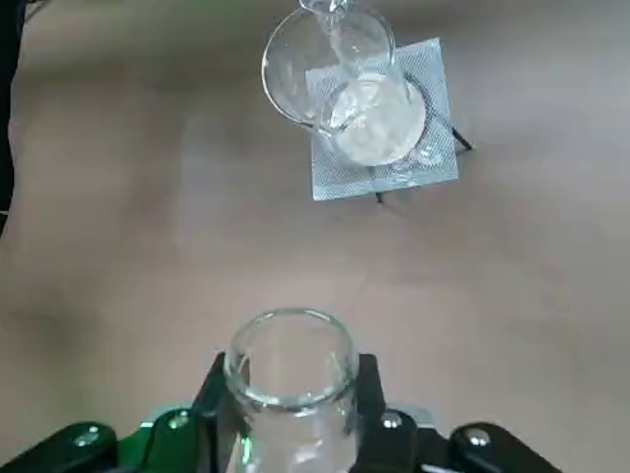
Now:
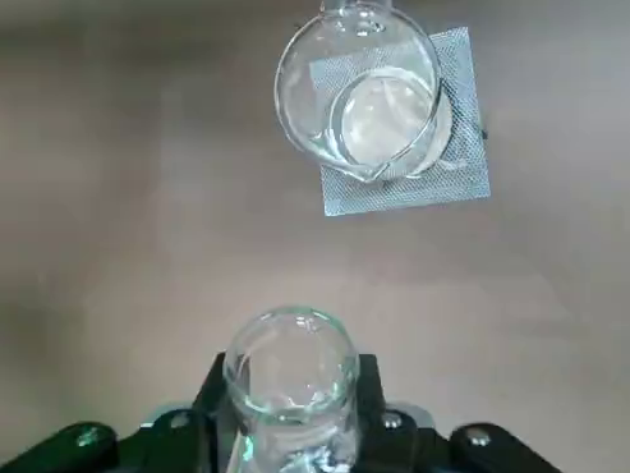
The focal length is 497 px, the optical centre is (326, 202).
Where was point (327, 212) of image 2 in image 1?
[315, 199]
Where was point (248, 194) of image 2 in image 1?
[257, 206]
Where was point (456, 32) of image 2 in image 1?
[429, 42]
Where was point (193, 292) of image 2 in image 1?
[202, 296]
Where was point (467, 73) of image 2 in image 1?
[438, 76]
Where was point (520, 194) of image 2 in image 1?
[504, 201]
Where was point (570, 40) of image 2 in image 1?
[545, 63]
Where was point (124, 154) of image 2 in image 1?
[151, 172]
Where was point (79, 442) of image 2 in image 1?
on the gripper
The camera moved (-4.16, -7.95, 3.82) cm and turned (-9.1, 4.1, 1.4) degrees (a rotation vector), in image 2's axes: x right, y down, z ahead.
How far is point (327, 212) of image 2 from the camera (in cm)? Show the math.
Same point in image 1: (315, 199)
Lens distortion: small
Without the rotation = (315, 199) rotated by (9.1, -4.1, -1.4) degrees = (278, 120)
Parallax in y = 120 − 212 = -92 px
Pixels from centre = 120 − 202 = -82 px
Depth = (focal length × move down − pixels from centre × move ahead) / parallax = (497 × (-7.95) − (-82) × 3.82) / (-92) = (-3951.15 − (-313.24)) / (-92) = -3637.91 / (-92) = 39.5 cm
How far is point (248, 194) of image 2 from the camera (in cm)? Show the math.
Same point in image 1: (257, 206)
Lens distortion: small
Without the rotation = (257, 206) rotated by (9.1, -4.1, -1.4) degrees = (218, 128)
Parallax in y = 128 − 194 = -66 px
Pixels from centre = 128 − 202 = -74 px
Depth = (focal length × move down − pixels from centre × move ahead) / parallax = (497 × (-7.95) − (-74) × 3.82) / (-66) = (-3951.15 − (-282.68)) / (-66) = -3668.47 / (-66) = 55.6 cm
